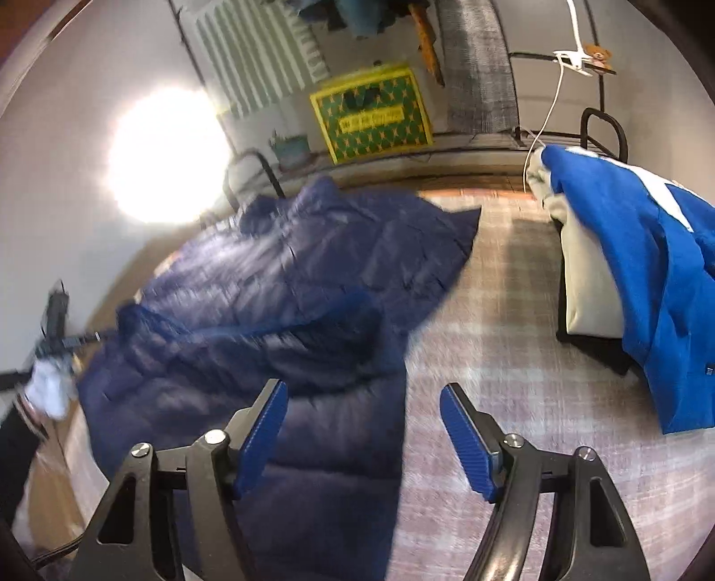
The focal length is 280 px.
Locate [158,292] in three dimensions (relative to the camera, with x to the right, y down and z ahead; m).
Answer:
(-0.365, -0.029, 0.404)

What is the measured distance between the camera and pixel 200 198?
66.5cm

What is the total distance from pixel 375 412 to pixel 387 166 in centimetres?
120.2

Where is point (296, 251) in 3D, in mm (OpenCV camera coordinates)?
(-74, -66, 314)

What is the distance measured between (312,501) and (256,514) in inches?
1.54

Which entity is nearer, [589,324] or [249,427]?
[249,427]

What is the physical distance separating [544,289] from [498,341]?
0.251 feet

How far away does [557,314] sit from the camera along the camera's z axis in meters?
0.190

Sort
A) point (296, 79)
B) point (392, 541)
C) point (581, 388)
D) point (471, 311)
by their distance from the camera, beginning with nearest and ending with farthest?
point (392, 541)
point (581, 388)
point (471, 311)
point (296, 79)

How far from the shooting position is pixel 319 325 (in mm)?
219

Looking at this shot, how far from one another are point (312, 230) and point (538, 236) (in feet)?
0.900

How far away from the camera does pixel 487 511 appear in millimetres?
117

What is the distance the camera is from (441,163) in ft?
3.426

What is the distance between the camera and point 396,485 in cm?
14.4

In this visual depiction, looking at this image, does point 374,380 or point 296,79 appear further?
point 296,79

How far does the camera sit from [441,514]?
12.5 cm

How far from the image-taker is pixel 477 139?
747mm
